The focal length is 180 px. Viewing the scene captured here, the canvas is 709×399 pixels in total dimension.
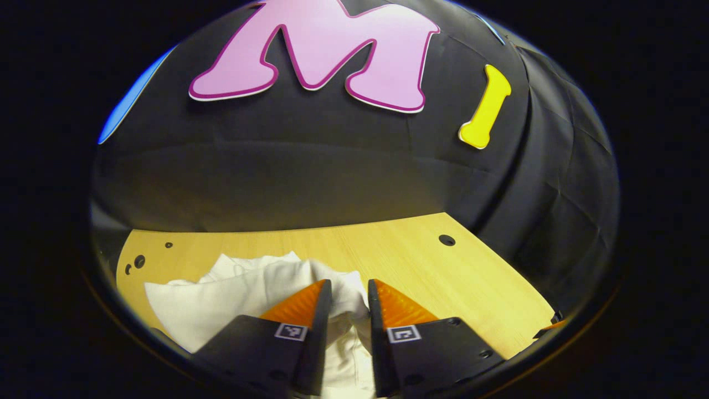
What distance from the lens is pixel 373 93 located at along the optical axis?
204mm

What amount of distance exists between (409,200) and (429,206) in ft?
0.345

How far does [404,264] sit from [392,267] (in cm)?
3.2

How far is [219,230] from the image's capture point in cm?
31.3

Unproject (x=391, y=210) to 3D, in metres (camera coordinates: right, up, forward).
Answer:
(0.095, -0.017, 0.445)

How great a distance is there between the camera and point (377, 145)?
0.280 meters

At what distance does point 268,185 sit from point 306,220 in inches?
5.35

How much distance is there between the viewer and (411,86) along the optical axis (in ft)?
0.679

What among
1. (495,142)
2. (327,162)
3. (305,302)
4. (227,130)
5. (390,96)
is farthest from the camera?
(495,142)

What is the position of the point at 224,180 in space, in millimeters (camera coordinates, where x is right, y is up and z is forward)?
(-211, 44, 231)

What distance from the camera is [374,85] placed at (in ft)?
0.634

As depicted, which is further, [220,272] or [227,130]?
[220,272]

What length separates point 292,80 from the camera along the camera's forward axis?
161 mm

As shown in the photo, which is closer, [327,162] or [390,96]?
[390,96]

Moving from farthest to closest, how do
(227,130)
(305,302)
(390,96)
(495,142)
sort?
(495,142), (390,96), (227,130), (305,302)

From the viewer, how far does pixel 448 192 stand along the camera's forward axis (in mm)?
459

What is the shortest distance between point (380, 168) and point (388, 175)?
32 mm

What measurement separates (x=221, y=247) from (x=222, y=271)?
0.275ft

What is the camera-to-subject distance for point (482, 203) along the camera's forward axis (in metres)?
0.583

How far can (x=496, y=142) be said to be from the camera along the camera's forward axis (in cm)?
36.4

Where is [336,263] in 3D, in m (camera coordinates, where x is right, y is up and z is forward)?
(-0.036, -0.137, 0.344)

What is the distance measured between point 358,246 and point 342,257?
2.13 inches
